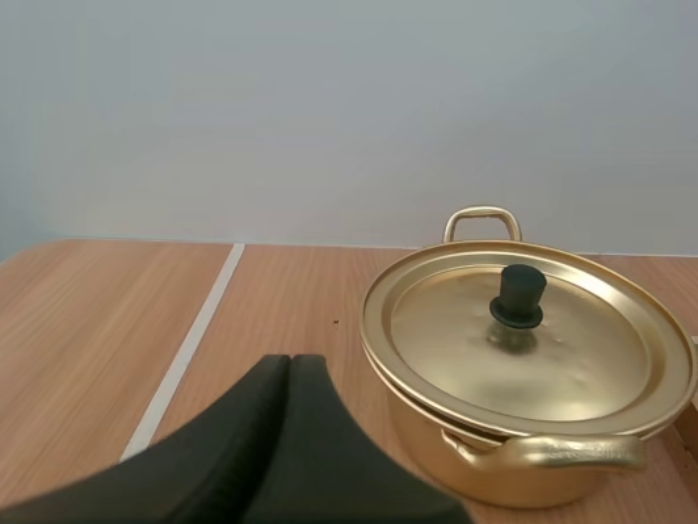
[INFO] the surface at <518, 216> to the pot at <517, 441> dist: 308 millimeters
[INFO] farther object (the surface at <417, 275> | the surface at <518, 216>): the surface at <518, 216>
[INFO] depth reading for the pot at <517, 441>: 195 millimeters
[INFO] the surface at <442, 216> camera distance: 474 millimeters
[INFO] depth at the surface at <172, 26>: 396 millimeters
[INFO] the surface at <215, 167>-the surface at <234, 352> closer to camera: the surface at <234, 352>
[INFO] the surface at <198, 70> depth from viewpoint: 414 millimeters
